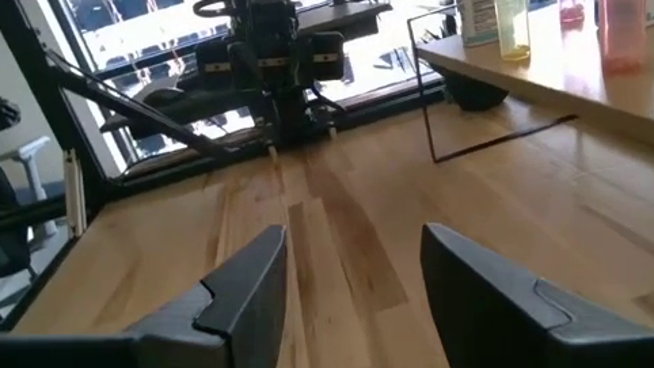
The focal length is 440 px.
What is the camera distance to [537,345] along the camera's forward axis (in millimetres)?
62

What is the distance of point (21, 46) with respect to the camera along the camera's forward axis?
0.66 m

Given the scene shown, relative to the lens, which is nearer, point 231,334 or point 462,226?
point 231,334

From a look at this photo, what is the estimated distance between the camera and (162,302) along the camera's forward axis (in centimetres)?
44.7

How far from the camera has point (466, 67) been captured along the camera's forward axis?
0.39 meters

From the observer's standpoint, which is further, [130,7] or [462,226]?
[130,7]

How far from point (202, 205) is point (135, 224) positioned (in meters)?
0.10

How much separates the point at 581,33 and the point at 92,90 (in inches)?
27.81

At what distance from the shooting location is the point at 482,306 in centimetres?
7.8

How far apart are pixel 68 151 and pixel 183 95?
0.40 meters

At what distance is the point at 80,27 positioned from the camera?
3120mm

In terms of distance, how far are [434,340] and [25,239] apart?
2.515 feet

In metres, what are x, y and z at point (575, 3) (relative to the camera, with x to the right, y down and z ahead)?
(0.239, -0.174, 0.419)

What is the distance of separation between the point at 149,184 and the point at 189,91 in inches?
15.74

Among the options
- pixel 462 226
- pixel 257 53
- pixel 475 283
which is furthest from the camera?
pixel 257 53

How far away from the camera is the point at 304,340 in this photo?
35.1cm

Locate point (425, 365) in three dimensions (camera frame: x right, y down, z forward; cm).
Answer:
(6.6, 12.3, 30.3)

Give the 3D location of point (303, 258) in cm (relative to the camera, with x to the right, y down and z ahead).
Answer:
(-2.4, 7.6, 45.5)

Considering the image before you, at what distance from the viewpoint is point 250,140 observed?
79.4 centimetres

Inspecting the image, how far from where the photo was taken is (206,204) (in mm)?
639

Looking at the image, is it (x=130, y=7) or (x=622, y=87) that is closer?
(x=622, y=87)

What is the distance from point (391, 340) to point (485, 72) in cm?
22.3

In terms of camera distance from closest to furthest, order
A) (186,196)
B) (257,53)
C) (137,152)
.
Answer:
(257,53) < (186,196) < (137,152)
